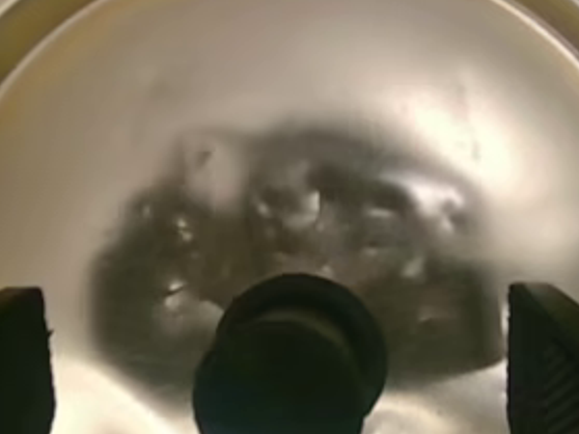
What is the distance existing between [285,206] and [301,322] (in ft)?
0.088

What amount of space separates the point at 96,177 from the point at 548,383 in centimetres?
8.1

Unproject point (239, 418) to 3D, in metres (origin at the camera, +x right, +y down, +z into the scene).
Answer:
(-0.006, 0.027, 0.113)

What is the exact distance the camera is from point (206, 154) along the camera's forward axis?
0.136 m

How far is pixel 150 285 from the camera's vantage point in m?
0.140

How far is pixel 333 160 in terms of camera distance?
0.133m

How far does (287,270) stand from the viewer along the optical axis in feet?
0.444

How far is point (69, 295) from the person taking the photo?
0.471 feet

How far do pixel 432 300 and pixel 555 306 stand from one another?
31 mm

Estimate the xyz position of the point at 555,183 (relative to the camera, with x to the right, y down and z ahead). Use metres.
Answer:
(0.044, -0.005, 0.132)

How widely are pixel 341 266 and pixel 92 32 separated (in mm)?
58

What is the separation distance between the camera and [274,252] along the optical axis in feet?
0.444

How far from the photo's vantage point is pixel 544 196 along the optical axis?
0.434 ft

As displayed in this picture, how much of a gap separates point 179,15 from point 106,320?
5.3 centimetres

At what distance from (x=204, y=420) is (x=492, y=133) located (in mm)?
63

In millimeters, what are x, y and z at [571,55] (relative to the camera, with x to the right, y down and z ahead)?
(47, -27, 130)

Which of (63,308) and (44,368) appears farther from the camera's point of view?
(63,308)

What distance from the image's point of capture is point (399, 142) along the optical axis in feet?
0.433

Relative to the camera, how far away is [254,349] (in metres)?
0.112
